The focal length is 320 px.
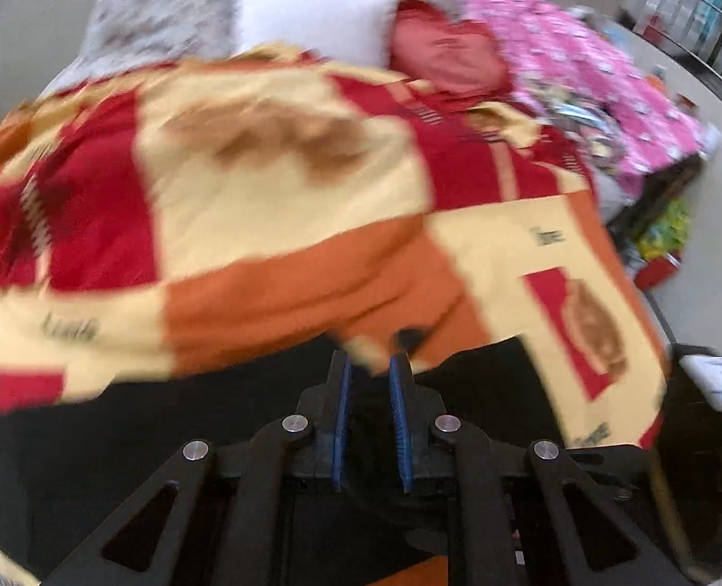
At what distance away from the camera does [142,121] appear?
24.5 centimetres

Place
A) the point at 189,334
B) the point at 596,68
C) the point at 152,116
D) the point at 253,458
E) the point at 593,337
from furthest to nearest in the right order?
the point at 596,68, the point at 593,337, the point at 152,116, the point at 189,334, the point at 253,458

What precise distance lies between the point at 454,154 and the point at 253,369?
290 millimetres

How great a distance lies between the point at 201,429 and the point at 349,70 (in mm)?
500

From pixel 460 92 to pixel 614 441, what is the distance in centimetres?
84.0

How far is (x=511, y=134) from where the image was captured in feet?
2.125

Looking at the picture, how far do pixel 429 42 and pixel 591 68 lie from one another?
0.595 metres

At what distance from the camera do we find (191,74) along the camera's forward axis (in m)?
0.295

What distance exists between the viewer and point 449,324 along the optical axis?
0.848 ft

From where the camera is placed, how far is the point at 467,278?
29.1 cm

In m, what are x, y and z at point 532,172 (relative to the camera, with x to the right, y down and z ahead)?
(0.231, -0.163, 0.372)

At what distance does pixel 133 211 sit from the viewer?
0.728ft

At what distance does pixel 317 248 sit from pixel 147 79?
1.057 ft

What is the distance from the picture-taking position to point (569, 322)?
298 mm

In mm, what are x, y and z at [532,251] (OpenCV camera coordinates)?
(204, -49, 347)

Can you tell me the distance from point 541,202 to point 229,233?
1.275 ft

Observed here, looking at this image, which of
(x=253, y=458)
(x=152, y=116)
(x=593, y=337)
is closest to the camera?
(x=253, y=458)

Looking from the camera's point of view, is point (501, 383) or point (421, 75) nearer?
point (501, 383)

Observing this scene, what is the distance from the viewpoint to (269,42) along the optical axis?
0.511m

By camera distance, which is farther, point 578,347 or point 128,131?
point 578,347

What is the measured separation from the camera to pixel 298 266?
252 millimetres

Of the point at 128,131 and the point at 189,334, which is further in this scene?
the point at 128,131

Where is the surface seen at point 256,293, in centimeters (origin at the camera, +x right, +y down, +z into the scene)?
(-7.6, 0.1, 22.8)
